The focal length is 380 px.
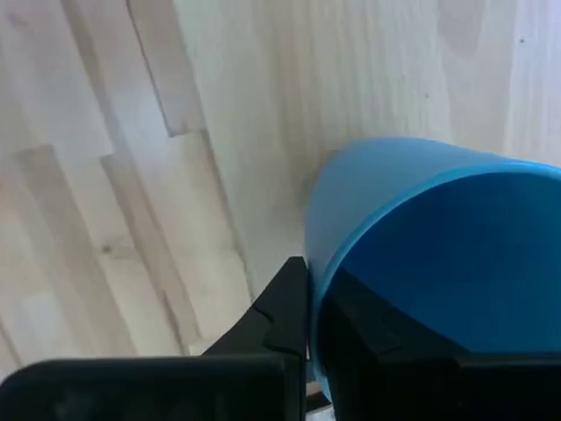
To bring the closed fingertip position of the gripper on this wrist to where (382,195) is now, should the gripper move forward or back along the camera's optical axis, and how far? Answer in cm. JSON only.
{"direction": "back", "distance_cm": 2.3}

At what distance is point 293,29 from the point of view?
165 mm

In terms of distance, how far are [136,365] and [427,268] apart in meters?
0.141

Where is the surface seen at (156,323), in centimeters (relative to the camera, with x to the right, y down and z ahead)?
(-11.2, 10.2, 34.3)

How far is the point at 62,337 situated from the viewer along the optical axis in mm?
332

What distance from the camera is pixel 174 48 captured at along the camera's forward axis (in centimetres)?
29.4

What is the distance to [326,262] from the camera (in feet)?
0.284

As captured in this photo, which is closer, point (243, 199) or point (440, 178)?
point (440, 178)

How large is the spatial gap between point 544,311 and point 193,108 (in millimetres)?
270

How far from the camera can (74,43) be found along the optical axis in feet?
0.927

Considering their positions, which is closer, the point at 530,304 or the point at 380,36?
the point at 530,304

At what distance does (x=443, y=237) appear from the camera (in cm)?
15.3

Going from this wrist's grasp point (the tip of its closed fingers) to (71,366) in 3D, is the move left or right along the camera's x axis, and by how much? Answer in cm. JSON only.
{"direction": "left", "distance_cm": 3.0}

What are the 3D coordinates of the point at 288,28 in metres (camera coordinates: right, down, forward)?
(0.003, -0.079, 0.164)

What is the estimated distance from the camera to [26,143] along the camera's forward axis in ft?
0.961

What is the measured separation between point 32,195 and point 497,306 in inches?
12.83

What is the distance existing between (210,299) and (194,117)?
0.161 m

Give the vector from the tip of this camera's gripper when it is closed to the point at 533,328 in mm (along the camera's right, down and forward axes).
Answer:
(67, 18, 6)

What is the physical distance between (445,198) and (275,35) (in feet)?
0.325

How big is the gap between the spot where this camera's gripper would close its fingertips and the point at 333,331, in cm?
2.7

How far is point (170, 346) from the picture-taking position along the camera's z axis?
1.149ft

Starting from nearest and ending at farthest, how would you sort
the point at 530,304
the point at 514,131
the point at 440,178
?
the point at 440,178 < the point at 530,304 < the point at 514,131

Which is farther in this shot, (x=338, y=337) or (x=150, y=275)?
(x=150, y=275)

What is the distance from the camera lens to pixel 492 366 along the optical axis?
3.6 centimetres

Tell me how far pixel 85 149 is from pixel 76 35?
8.4 cm

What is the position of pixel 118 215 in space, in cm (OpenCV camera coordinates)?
(-13.5, 0.4, 31.7)

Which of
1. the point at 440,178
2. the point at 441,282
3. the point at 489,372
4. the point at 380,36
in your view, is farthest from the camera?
the point at 380,36
